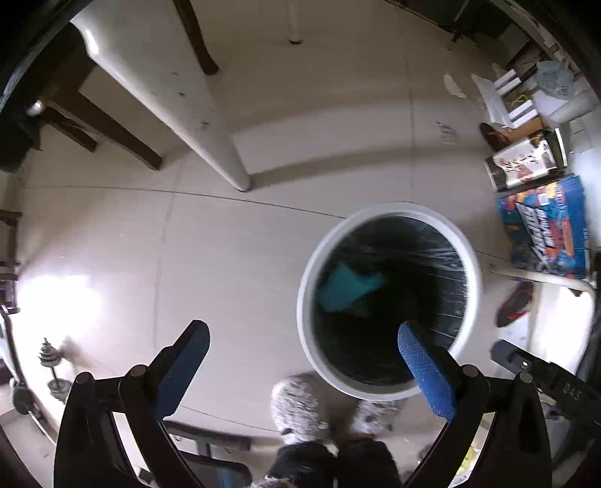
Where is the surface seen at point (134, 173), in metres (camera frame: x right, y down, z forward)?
(-0.501, -0.243, 0.518)

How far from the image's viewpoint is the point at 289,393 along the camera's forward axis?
45.2 centimetres

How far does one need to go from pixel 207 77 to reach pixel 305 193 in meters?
0.533

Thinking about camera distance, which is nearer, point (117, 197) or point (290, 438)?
point (290, 438)

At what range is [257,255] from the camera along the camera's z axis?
0.515 m

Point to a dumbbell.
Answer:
[50, 363]

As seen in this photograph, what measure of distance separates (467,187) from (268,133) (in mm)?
582

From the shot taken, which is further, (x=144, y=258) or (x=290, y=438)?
(x=144, y=258)

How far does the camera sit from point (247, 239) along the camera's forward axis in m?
0.516

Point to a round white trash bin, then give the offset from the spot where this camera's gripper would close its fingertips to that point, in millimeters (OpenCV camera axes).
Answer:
[474, 263], offset (227, -25, 112)

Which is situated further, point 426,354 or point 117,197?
point 117,197

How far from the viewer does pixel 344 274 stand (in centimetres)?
33.1

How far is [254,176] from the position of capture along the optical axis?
520mm

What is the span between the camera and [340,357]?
0.288 meters

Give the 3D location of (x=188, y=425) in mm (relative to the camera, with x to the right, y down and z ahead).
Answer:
(-350, 519, 497)

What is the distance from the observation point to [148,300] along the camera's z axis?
510 mm

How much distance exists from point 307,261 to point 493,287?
581 millimetres

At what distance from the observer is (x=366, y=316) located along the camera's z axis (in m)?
0.441

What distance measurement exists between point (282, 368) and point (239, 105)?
2.300 ft
